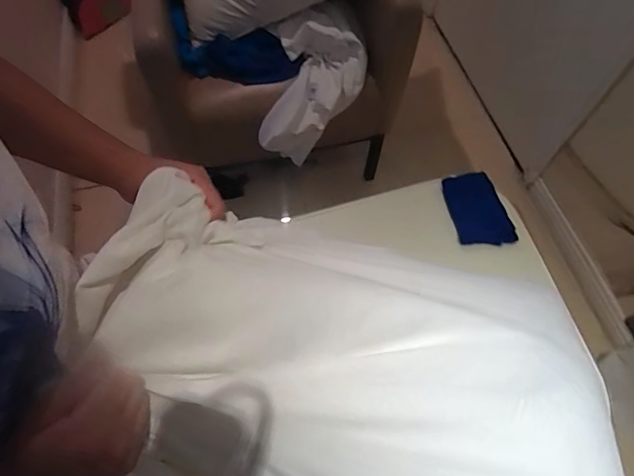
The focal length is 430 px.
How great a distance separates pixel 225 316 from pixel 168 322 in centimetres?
4.2

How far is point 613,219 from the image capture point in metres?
1.249

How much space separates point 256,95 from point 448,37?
0.824 m

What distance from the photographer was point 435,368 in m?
0.385

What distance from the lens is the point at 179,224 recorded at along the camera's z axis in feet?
1.134

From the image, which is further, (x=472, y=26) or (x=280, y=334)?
(x=472, y=26)

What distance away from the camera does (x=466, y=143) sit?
1.679m

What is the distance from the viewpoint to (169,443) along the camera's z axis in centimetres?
34.0

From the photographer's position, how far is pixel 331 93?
1.091 metres

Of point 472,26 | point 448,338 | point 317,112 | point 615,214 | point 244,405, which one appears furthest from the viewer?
point 472,26

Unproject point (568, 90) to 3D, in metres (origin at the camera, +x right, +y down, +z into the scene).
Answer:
(0.796, -0.465, 1.374)

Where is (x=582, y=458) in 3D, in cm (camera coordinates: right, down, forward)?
(25.1, 20.8, 40.4)

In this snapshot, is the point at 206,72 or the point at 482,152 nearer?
the point at 206,72

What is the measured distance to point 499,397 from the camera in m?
0.398

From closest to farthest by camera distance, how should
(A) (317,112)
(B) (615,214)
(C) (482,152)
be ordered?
(A) (317,112)
(B) (615,214)
(C) (482,152)

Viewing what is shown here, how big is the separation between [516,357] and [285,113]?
0.854m

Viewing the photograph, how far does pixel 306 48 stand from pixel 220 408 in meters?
0.990

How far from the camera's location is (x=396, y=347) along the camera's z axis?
0.377 meters

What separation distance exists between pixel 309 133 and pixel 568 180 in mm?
882

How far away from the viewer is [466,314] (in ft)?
1.411

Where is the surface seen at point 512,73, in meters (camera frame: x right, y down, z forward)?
(0.657, -0.550, 1.454)

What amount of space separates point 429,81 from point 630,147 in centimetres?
73.3

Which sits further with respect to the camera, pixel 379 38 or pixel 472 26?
pixel 472 26
